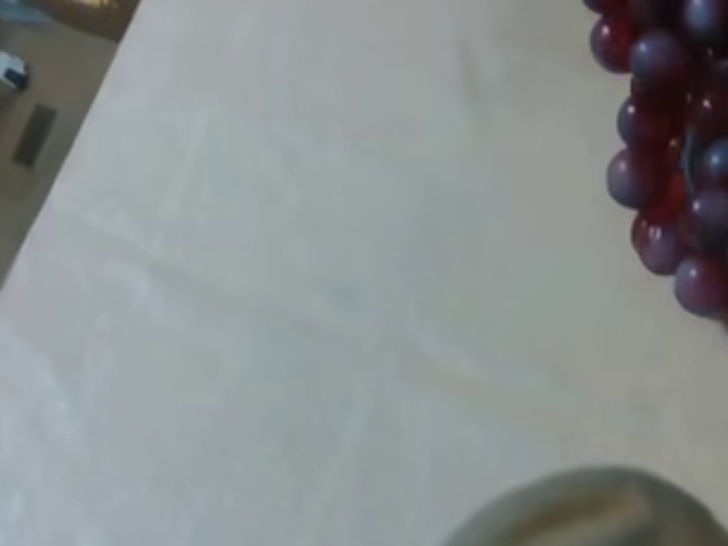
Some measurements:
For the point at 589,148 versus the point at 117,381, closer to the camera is the point at 589,148.
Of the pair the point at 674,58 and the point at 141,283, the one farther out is the point at 141,283.
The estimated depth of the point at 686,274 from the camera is 0.381 m.
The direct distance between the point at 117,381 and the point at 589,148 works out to 0.261 m.
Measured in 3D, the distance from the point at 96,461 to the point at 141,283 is 0.086 m.
